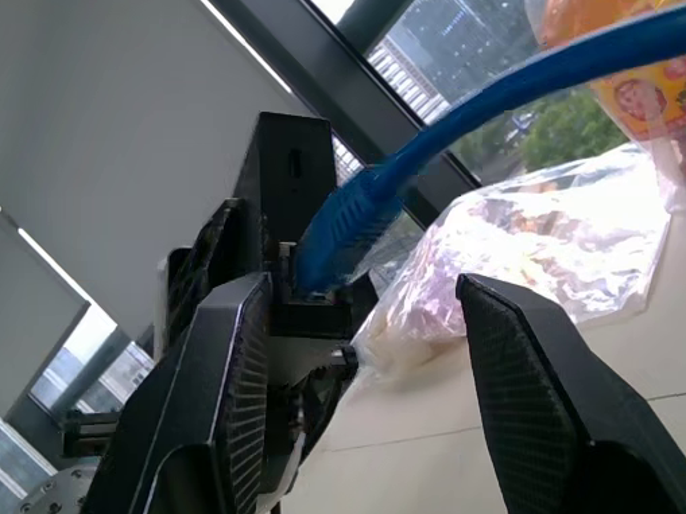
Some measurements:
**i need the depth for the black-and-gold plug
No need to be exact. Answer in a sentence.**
I don't see the black-and-gold plug anywhere in the frame.

**Is there a blue plug in this image? Return a boolean.**
true

**How far apart are the surface at (542,0) and the surface at (491,402) in real space, point to point? No need to be exact. Answer in a sentence.**
The vector from the surface at (542,0) to the surface at (491,402) has a length of 383 millimeters.

